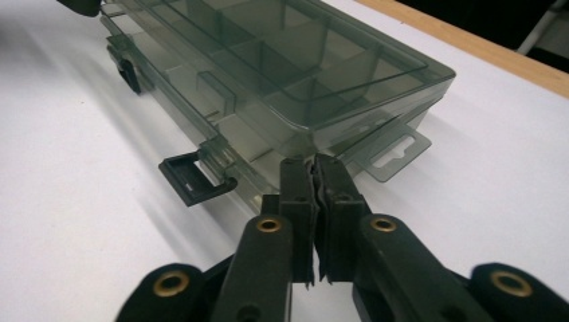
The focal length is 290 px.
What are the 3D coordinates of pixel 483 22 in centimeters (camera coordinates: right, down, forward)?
(108.5, -75.4, 157.0)

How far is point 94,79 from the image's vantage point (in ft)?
0.696

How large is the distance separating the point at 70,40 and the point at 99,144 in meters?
0.131

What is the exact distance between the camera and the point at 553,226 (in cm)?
16.4

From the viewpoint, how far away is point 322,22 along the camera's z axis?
21.2 centimetres

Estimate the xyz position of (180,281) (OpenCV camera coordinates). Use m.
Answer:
(-0.020, 0.024, 0.057)

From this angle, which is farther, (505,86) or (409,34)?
(409,34)

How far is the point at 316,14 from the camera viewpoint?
215 millimetres

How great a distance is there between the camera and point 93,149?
0.171m

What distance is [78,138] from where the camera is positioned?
0.574 feet

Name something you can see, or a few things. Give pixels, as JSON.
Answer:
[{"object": "box", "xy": [282, 81]}]

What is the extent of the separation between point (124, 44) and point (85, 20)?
0.437 ft

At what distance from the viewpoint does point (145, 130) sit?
184 millimetres

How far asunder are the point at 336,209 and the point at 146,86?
6.71 inches

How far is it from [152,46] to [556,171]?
268 mm

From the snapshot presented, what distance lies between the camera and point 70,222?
0.465 ft

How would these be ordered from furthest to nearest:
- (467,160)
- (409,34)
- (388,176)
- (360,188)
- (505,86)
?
(409,34)
(505,86)
(467,160)
(360,188)
(388,176)

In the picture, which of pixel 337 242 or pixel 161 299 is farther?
pixel 337 242
